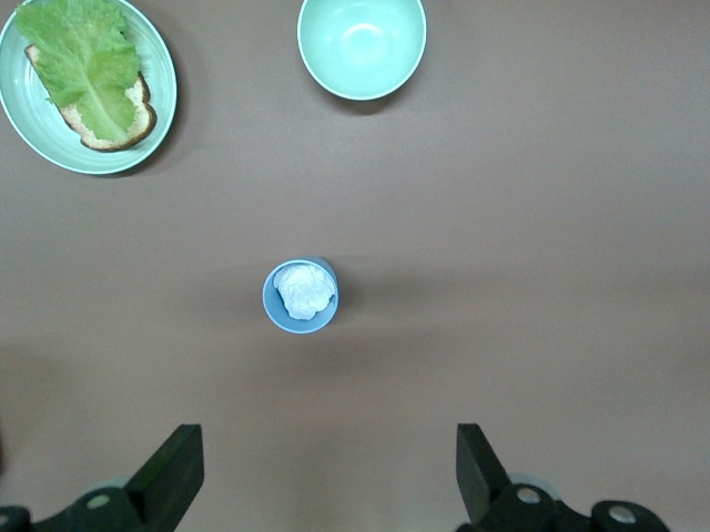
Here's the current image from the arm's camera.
**Question:** Which is further into the scene, pixel (405, 444) or the duller grey-blue cup seen at (290, 326)? Format: JSON
**Answer:** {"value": "pixel (405, 444)"}

**Question:** Which is further into the scene, pixel (88, 24) or pixel (254, 392)? Format: JSON
**Answer:** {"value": "pixel (254, 392)"}

**Question:** Which is further into the scene, pixel (321, 71) or pixel (616, 254)? Format: JSON
**Answer:** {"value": "pixel (616, 254)"}

**Question:** Depth estimate for pixel (437, 217), please. Answer in m. Format: JSON
**Answer:** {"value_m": 0.535}

**Question:** Estimate the true distance between the duller grey-blue cup seen at (290, 326) and pixel (437, 217). Answer in m. Format: JSON
**Answer:** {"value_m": 0.223}

